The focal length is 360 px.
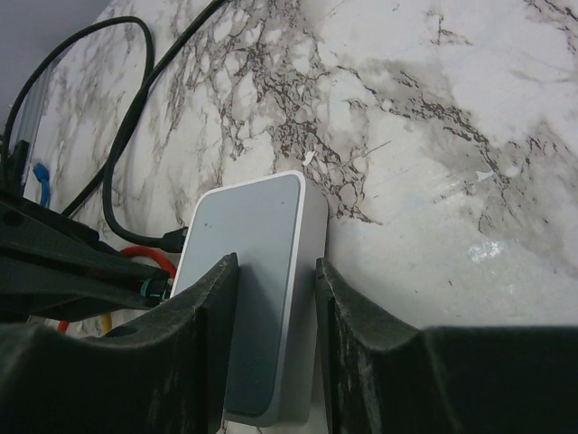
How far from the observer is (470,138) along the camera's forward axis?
0.469 feet

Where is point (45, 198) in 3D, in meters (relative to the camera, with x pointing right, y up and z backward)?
(-0.280, 0.024, -0.399)

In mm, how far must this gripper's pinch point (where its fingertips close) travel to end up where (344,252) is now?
32

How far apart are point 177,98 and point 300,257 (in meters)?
0.22

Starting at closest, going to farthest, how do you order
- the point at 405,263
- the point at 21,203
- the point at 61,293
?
the point at 405,263, the point at 61,293, the point at 21,203

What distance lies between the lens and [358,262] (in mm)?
154

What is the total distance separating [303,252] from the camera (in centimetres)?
14.4

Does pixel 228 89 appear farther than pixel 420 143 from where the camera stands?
Yes

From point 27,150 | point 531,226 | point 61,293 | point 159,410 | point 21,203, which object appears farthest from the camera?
point 27,150

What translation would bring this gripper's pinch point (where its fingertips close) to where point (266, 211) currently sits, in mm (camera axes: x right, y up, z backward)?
(-5, 23, -9)

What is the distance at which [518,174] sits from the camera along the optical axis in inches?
5.06

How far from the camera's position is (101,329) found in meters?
0.25

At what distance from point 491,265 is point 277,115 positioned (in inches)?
5.72

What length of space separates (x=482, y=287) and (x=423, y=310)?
2.2 cm

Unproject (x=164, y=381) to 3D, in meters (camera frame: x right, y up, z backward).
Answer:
(-0.022, -0.028, -0.061)

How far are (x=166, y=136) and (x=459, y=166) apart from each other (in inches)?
8.99

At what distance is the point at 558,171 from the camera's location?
122 mm

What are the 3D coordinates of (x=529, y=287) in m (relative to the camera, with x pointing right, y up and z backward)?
(0.079, -0.022, -0.116)

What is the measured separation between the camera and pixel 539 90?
0.13 meters

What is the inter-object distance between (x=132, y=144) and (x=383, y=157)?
24.6cm

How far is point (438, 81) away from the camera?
0.524ft

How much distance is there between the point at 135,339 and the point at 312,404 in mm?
101

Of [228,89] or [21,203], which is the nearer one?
[21,203]

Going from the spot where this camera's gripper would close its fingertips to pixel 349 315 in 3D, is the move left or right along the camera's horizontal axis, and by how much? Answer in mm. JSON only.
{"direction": "right", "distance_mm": 20}

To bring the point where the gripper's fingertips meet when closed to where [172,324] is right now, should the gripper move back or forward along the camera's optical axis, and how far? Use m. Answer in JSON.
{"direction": "back", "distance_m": 0.069}

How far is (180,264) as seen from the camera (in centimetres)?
17.7

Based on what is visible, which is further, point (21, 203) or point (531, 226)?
point (21, 203)
